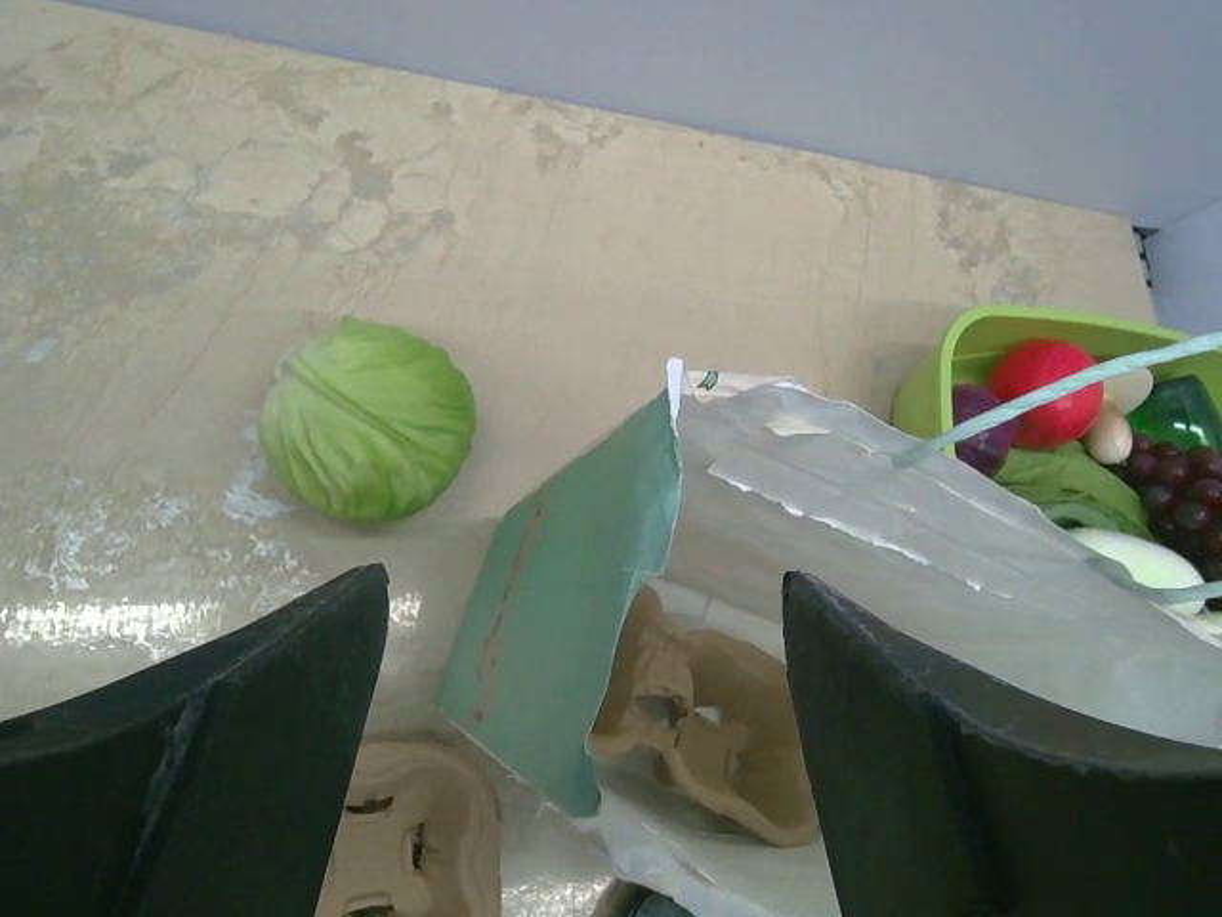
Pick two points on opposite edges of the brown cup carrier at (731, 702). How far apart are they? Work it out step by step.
Actual size ≈ 8.9 cm
Edge pixels: (686, 794), (758, 651)
Apparent size = √((758 − 686)² + (794 − 651)²) = 160 px
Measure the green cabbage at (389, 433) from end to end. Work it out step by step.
Actual size ≈ 9.2 cm
Edge pixels: (278, 378), (459, 469)
Apparent size = √((459 − 278)² + (469 − 378)²) = 203 px
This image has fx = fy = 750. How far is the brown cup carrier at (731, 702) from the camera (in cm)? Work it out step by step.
Depth = focal length × actual size / apparent size = 750 × 8.9 / 160 = 41.7 cm
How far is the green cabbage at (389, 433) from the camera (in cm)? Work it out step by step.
Depth = focal length × actual size / apparent size = 750 × 9.2 / 203 = 34.0 cm
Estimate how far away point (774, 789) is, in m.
0.400
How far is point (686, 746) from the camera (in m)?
0.413
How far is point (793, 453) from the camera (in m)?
0.219
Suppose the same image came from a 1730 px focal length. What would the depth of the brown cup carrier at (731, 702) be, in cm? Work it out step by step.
Depth = focal length × actual size / apparent size = 1730 × 8.9 / 160 = 96.2 cm
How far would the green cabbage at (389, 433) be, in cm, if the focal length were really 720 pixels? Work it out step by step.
Depth = focal length × actual size / apparent size = 720 × 9.2 / 203 = 32.6 cm
